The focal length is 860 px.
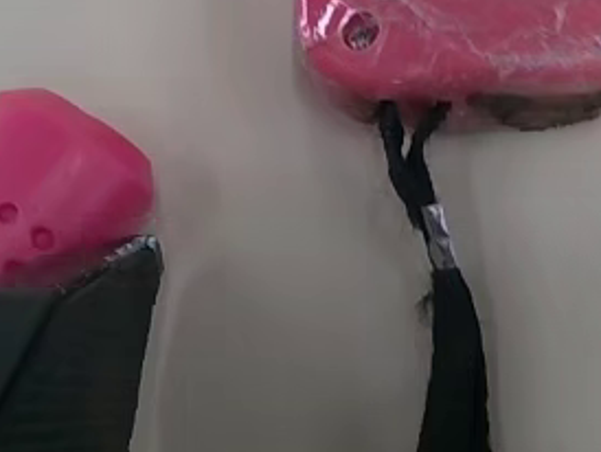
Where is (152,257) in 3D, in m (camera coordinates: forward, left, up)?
(0.099, 0.016, -0.003)

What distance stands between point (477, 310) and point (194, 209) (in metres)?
0.041

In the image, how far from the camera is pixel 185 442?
108mm

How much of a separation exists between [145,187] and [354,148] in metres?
0.031

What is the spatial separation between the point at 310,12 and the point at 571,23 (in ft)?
0.113

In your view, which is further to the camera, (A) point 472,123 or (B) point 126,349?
(A) point 472,123

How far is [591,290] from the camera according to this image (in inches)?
4.60

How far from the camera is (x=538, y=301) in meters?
0.116

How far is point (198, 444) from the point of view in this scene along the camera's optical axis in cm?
10.8

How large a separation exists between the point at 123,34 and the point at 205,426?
0.059m

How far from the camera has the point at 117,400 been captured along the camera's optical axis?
0.088m

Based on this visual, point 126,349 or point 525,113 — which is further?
point 525,113

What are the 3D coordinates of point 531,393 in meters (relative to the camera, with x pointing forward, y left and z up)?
(0.111, -0.030, -0.022)

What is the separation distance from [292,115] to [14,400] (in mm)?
70

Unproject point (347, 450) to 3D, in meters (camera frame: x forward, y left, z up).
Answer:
(0.108, -0.006, -0.028)

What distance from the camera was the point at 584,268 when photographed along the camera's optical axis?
0.118 meters

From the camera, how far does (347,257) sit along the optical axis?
118 mm

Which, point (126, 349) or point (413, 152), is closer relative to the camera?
point (126, 349)

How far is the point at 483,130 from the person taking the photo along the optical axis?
4.91 inches

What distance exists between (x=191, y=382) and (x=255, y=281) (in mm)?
15

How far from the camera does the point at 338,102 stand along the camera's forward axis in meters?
0.122
